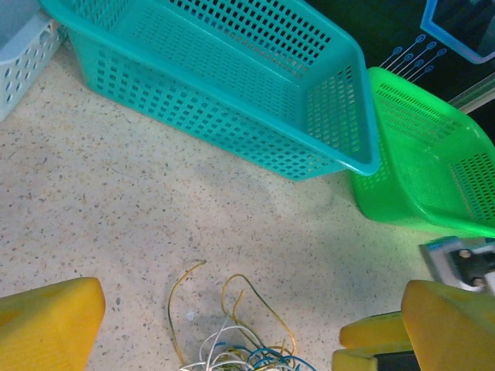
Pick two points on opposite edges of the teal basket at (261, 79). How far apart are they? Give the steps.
Actual span ~ 33.8 cm
Edges: (93, 90), (370, 90)
Span in pixels = 370 - 93 = 277 px
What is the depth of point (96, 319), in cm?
9.1
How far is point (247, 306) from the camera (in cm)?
29.9
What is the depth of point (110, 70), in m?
0.269
